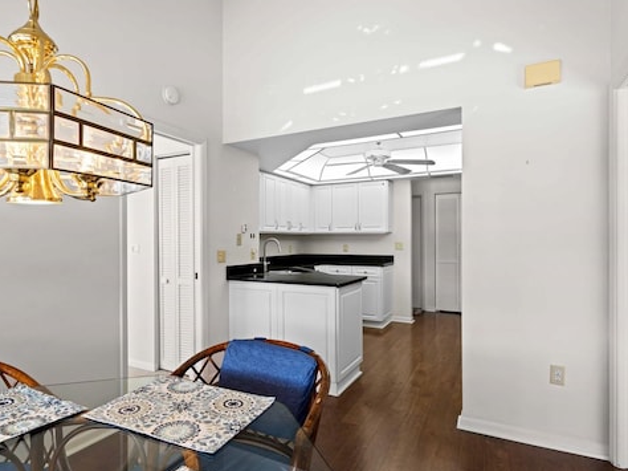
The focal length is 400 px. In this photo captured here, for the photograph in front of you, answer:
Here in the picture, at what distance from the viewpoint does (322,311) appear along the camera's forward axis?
11.1 ft

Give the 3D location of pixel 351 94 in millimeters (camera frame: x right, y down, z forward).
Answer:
(271, -1064, 3120)

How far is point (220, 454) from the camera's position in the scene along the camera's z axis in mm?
1065

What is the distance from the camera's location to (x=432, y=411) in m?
3.02

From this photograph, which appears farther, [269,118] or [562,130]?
[269,118]

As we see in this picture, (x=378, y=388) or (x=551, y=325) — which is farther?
(x=378, y=388)

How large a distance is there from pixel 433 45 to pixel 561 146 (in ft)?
3.47

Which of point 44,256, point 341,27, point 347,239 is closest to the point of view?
point 44,256

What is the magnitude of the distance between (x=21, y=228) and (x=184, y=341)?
1906 millimetres

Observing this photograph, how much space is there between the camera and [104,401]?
137 cm

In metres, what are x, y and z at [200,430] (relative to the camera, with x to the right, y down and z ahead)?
(-0.34, 0.58, 1.16)

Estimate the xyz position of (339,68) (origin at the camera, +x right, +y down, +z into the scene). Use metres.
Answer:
(0.18, -1.29, 3.16)

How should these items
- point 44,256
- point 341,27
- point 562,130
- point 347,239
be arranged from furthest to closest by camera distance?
point 347,239 → point 341,27 → point 562,130 → point 44,256

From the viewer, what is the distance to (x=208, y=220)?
3398 mm

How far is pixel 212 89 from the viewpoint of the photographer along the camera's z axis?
350 centimetres

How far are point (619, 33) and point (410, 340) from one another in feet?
12.0

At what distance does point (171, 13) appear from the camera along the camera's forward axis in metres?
3.09

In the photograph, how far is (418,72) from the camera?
9.62 ft

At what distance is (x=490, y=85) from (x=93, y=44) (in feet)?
8.43

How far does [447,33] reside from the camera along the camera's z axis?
9.39 feet

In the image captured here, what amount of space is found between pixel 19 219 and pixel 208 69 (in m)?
2.09

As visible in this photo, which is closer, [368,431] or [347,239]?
[368,431]

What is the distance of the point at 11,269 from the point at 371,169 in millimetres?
4624
